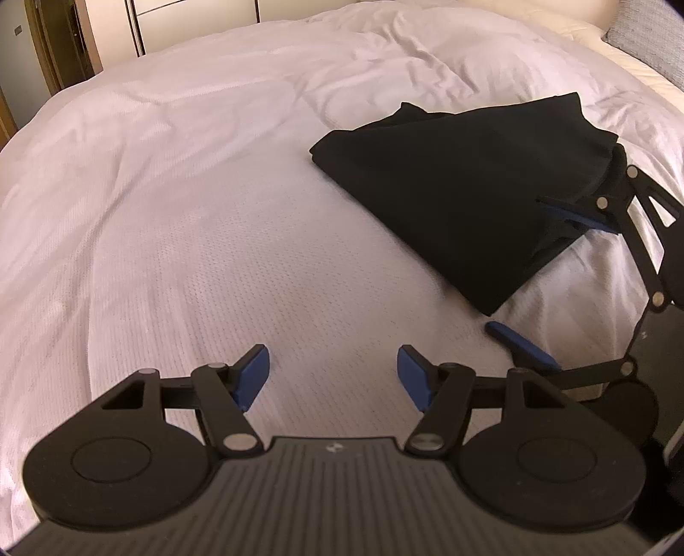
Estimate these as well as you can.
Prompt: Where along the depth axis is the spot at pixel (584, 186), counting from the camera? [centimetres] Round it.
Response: It's about 25 centimetres away.

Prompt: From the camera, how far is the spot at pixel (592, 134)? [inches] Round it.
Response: It's 12 inches away.

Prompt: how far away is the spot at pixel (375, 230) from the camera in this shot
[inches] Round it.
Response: It's 9 inches away.

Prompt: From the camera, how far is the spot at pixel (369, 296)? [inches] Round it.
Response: Roughly 7 inches.

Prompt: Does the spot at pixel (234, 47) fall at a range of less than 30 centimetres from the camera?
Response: no

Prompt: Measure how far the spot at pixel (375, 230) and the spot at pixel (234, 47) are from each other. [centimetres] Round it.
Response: My estimate is 78 centimetres.

